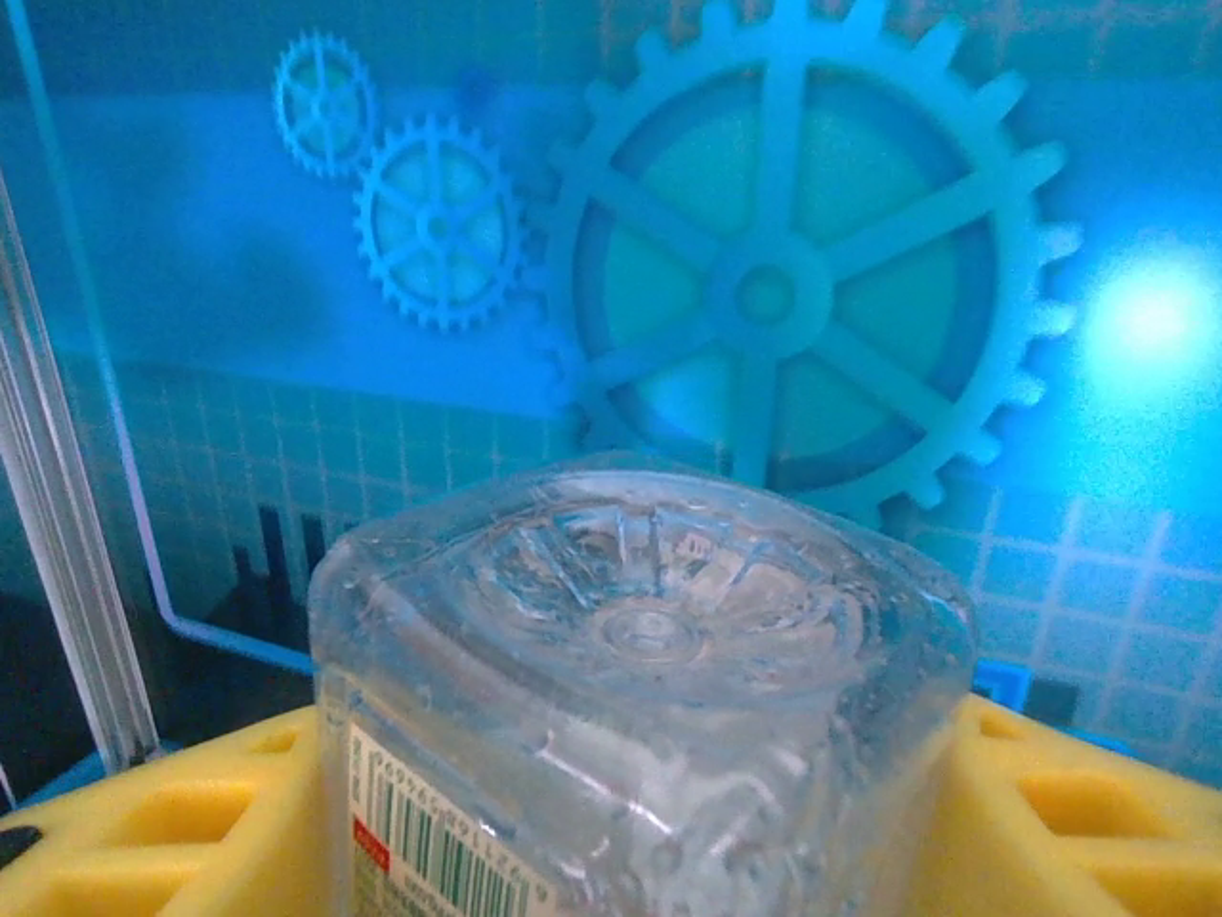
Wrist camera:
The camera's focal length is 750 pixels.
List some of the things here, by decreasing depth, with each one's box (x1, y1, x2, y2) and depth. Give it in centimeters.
1. blue gear: [355, 115, 525, 331]; 45.6 cm
2. blue gear: [273, 32, 376, 178]; 45.4 cm
3. blue gear: [540, 0, 1079, 525]; 40.1 cm

